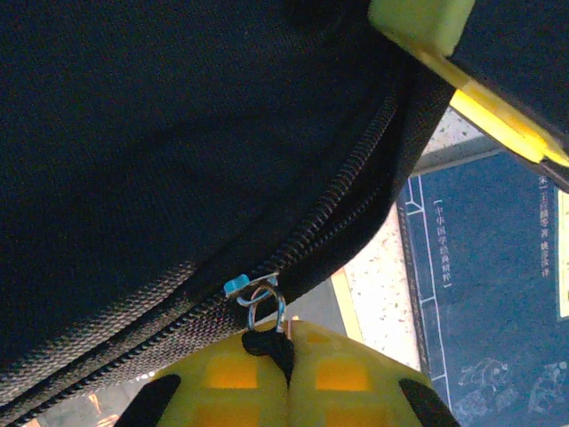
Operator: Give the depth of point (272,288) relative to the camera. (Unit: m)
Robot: 0.087
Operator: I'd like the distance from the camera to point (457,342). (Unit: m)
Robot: 0.194
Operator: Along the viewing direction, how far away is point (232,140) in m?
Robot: 0.113
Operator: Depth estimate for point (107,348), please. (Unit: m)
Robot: 0.087
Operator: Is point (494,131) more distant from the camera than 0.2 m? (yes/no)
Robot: no
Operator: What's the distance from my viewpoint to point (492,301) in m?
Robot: 0.193
